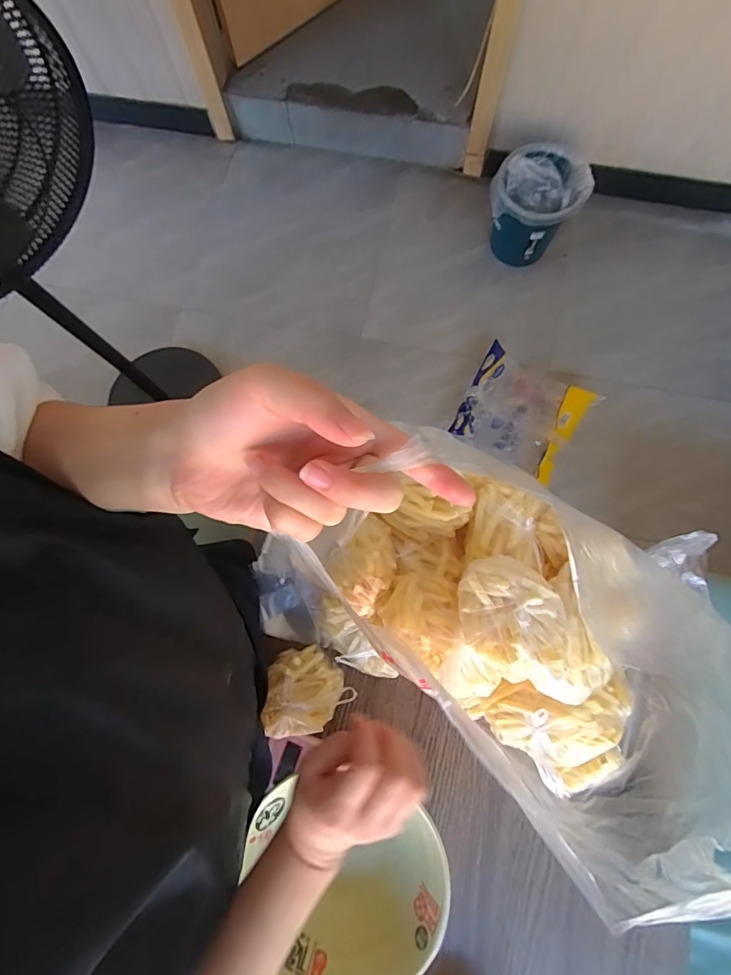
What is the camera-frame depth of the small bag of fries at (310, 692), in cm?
57.8
